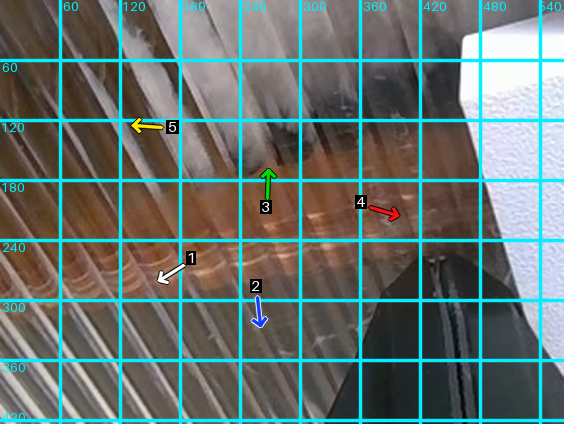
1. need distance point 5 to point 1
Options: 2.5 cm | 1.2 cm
2.5 cm
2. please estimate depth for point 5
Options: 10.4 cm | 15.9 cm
10.4 cm
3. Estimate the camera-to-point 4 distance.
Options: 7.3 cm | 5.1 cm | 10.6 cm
10.6 cm
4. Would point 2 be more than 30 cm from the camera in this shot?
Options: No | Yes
No
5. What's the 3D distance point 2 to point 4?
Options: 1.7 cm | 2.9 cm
2.9 cm
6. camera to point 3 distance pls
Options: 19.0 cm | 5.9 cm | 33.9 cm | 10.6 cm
10.6 cm
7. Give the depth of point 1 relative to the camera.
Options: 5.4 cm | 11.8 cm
11.8 cm
